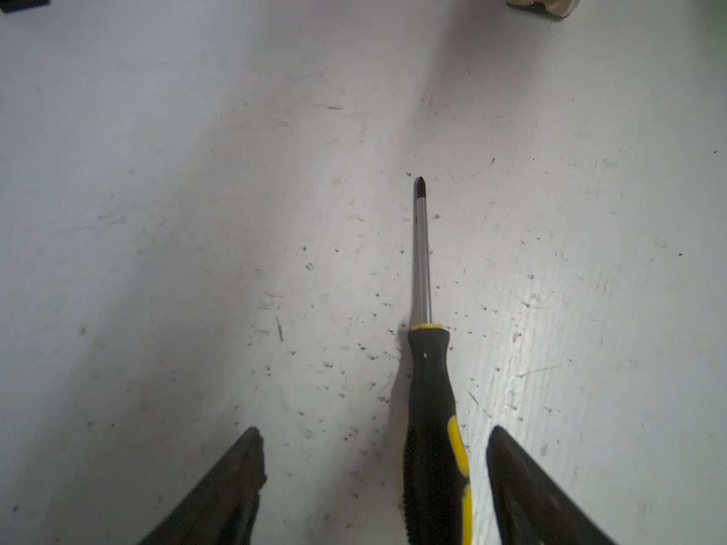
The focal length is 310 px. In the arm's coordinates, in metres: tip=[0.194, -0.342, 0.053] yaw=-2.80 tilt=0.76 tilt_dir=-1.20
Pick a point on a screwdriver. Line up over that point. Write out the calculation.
Screwdriver: pixel (435, 458)
Where the gripper would land: (371, 419)
Error right in the image ≈ 0.024 m
Error up in the image ≈ -0.010 m
Image right, in the arm's axes = (cos(yaw), sin(yaw)) = (cos(-2.80), sin(-2.80)) = (-0.942, -0.335)
Image up, in the arm's axes = (-sin(yaw), cos(yaw)) = (0.335, -0.942)
Move = error right * image right + error up * image up = 0.024 * (-0.942, -0.335) + (-0.010) * (0.335, -0.942) = (-0.026, 0.001) m
Goal = tip + move = (0.194, -0.342) + (-0.026, 0.001) = (0.168, -0.341) m
Distance to move = sqrt((-0.026)^2 + 0.001^2) = 0.026 m
Lined up to begin with (within 0.02 m)? 0.026 >= 0.02, so no
